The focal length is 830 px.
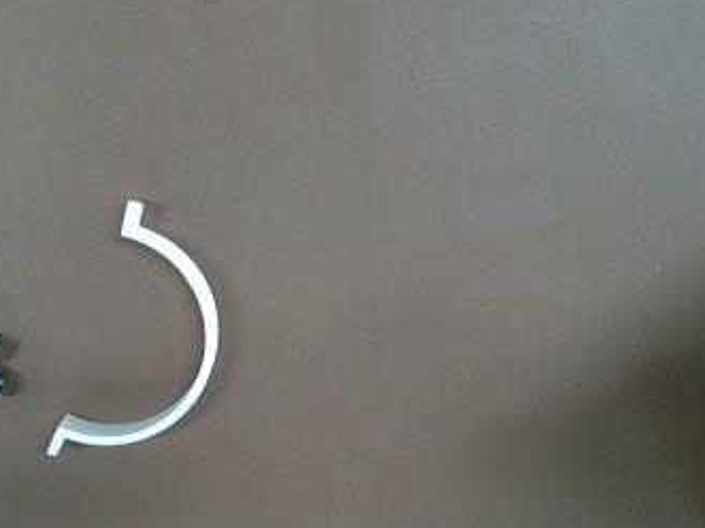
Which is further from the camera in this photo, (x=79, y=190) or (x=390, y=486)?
(x=390, y=486)

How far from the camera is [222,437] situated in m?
0.610

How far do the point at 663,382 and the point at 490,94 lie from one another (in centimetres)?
24.4

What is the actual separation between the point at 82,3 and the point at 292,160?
188 mm

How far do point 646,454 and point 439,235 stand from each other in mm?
224

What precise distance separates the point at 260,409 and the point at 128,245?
0.155 m

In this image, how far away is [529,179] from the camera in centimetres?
60.7

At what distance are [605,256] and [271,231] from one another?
9.47 inches

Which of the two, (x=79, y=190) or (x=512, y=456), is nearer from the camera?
(x=79, y=190)

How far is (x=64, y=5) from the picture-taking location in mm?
564

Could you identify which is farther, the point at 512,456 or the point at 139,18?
the point at 512,456

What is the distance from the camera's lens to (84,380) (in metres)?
0.596

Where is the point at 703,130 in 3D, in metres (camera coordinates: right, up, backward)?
(0.245, 0.094, -0.613)

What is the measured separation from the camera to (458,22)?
23.21 inches

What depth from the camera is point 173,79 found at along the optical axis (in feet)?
1.891

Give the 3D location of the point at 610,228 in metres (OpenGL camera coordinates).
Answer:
(0.182, 0.025, -0.616)

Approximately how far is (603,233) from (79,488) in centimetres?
42.9

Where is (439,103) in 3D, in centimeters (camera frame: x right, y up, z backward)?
(6.0, 11.4, -59.5)

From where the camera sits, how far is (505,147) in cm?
60.3

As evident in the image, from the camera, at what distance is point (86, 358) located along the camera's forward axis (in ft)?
1.950

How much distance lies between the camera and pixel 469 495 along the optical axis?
0.631m
